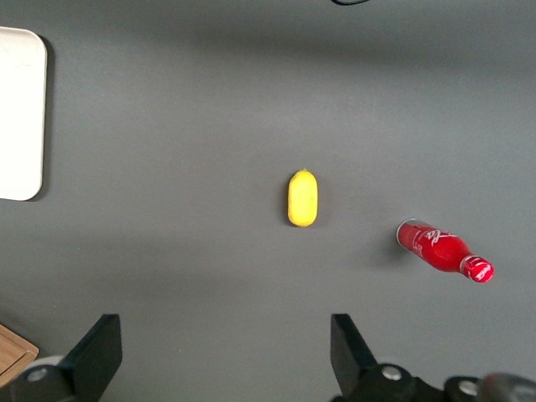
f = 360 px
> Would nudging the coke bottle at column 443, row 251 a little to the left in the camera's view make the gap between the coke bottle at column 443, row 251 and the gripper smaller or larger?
smaller
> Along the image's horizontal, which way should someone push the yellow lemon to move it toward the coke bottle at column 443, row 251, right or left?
right
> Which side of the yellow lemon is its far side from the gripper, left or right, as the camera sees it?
right
